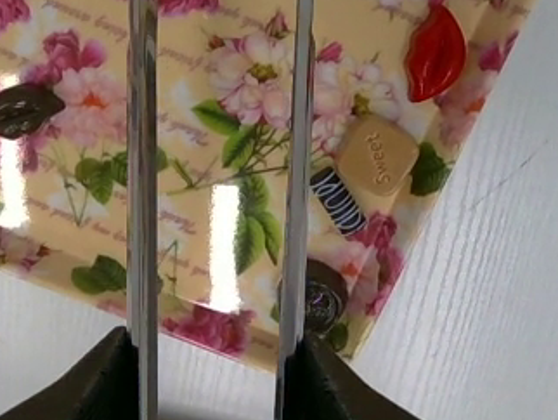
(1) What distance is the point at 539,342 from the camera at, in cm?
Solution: 28.0 cm
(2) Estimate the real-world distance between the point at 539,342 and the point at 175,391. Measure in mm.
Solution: 153 mm
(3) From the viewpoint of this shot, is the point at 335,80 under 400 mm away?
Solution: Yes
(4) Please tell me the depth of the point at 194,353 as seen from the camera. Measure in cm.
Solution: 28.4 cm
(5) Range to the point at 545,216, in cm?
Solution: 26.7 cm
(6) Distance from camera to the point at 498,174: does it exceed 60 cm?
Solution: No
